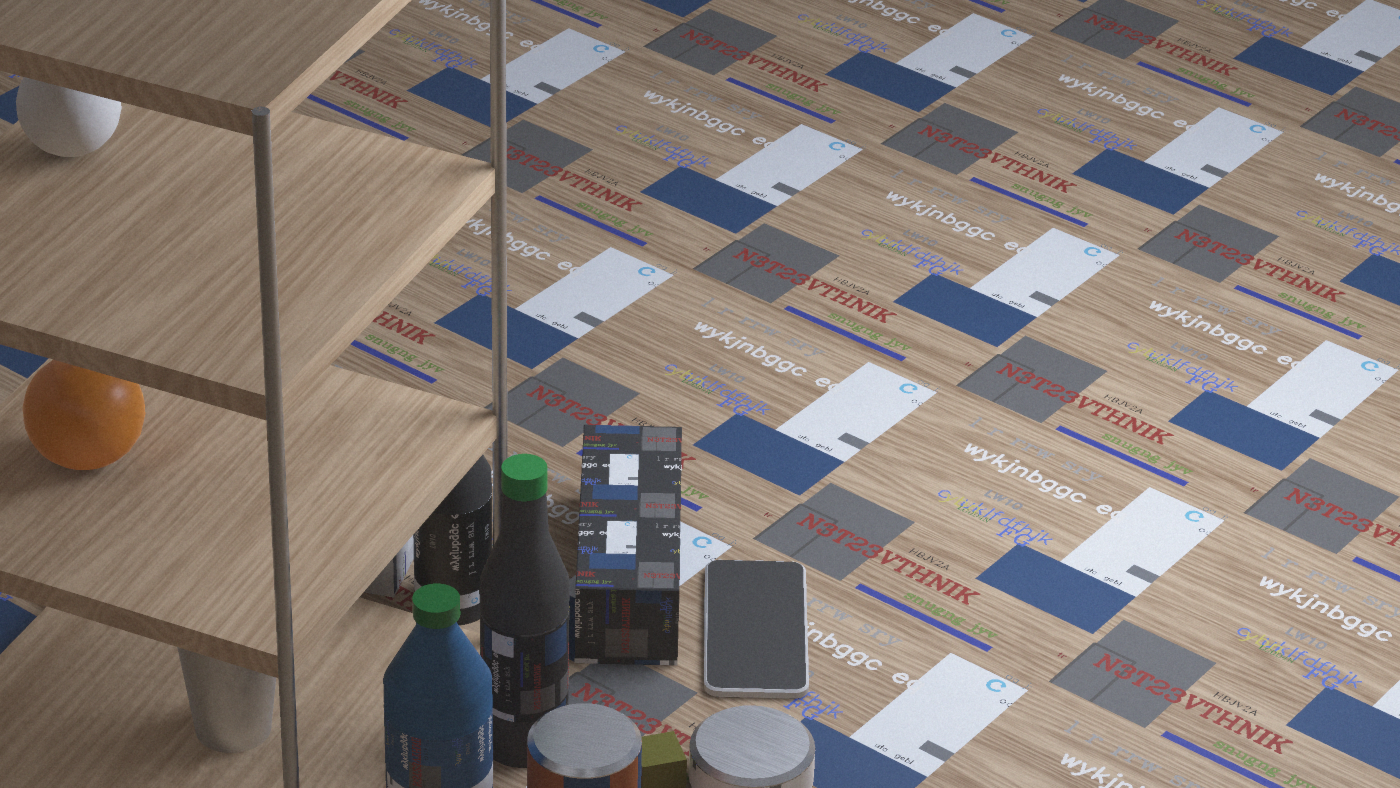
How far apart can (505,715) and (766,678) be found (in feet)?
0.668

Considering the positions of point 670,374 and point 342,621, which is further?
point 670,374

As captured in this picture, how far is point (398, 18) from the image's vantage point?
347.6 cm

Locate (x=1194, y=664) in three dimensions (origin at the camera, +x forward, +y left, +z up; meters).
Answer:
(2.726, -0.352, -0.192)

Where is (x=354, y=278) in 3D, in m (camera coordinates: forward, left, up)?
(2.364, 0.213, 0.071)

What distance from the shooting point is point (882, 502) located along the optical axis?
9.444 ft

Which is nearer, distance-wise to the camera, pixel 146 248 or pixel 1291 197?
pixel 146 248

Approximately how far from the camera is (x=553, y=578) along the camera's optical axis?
2.540 meters

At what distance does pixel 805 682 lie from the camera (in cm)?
268.5

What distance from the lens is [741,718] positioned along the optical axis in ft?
8.557

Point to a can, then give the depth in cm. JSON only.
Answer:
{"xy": [751, 750], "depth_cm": 258.0}

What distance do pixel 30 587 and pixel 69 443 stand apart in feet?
0.350

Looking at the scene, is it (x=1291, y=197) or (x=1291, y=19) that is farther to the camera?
(x=1291, y=19)

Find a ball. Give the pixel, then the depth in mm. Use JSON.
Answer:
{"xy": [65, 118], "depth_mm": 2432}

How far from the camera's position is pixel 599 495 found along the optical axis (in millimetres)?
2762

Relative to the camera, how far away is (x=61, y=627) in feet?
8.856

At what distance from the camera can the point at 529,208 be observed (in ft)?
10.537

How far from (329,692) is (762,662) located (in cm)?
30.5

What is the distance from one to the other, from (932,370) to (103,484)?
30.55 inches
